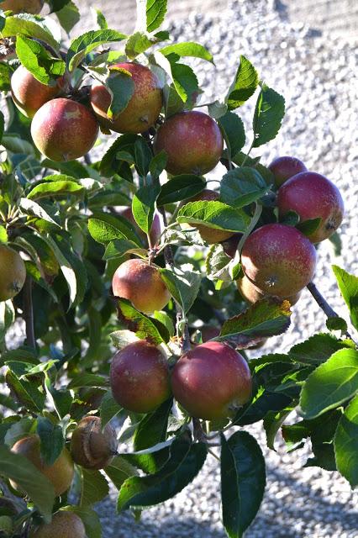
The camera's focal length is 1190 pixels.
(1) Edge to edge, how wide is the ripe apple located at (212, 381) in centimetres?
Solution: about 6.8 centimetres
